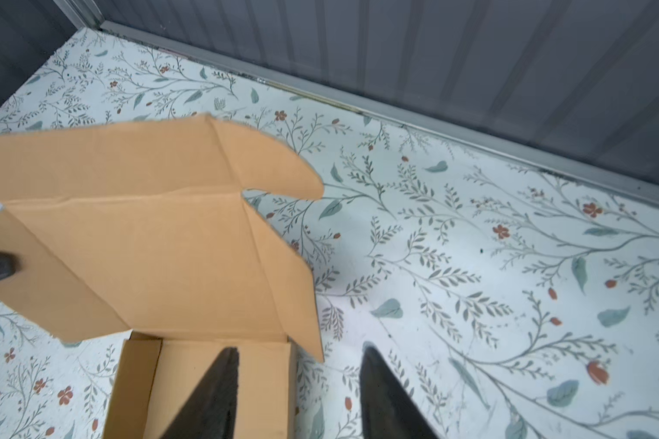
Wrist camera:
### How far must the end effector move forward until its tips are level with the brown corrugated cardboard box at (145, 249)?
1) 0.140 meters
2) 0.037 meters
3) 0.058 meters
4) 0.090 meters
4) 0.090 meters

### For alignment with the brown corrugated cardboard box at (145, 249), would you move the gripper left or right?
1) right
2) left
2) left

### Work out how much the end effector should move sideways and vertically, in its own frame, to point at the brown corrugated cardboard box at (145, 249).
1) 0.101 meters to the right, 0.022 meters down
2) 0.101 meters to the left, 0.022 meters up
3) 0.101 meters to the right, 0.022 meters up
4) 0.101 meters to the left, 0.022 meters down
4) 0.101 meters to the left, 0.022 meters down

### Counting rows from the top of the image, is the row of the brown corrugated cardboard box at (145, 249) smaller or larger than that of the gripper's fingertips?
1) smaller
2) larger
1) smaller

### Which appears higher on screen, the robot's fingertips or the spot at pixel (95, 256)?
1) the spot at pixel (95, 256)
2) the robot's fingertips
1) the spot at pixel (95, 256)

